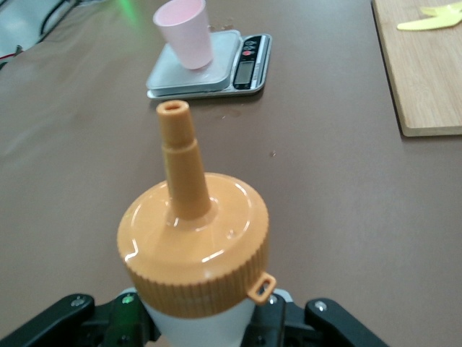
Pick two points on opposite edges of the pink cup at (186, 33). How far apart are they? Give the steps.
Actual size ≈ 6.5 cm
Endpoints: (164, 37), (208, 31)
Size in the image = sqrt((208 - 164)^2 + (37 - 31)^2) = 44 px
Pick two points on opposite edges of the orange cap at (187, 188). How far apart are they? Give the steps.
Actual size ≈ 6.6 cm
Endpoints: (178, 101), (202, 315)
Size in the image = sqrt((202 - 178)^2 + (315 - 101)^2) = 215 px
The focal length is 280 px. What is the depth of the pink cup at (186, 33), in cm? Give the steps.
Distance from the camera = focal length * actual size / size in the image = 280 * 6.5 / 44 = 41.4 cm
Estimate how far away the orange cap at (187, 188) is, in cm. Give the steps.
Distance from the camera = focal length * actual size / size in the image = 280 * 6.6 / 215 = 8.6 cm
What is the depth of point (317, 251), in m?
0.288
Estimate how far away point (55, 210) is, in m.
0.411
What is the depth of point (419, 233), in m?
0.273
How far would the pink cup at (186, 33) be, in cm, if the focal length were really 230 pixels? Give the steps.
Distance from the camera = focal length * actual size / size in the image = 230 * 6.5 / 44 = 34.0 cm
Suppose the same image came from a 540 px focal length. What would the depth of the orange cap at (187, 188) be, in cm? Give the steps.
Distance from the camera = focal length * actual size / size in the image = 540 * 6.6 / 215 = 16.6 cm
